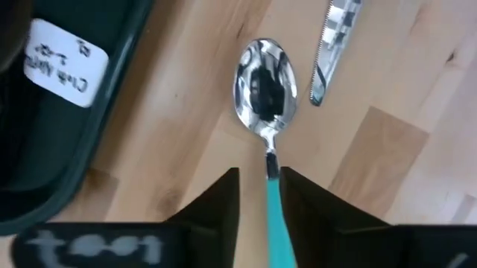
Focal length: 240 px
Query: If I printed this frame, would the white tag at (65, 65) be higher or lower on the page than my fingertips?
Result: higher
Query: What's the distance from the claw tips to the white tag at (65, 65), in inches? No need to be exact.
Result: about 5 in
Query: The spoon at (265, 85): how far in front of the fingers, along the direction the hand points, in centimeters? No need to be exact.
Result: about 5 cm
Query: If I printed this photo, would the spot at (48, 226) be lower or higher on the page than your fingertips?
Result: lower
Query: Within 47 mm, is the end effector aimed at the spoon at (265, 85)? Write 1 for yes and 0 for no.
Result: 1
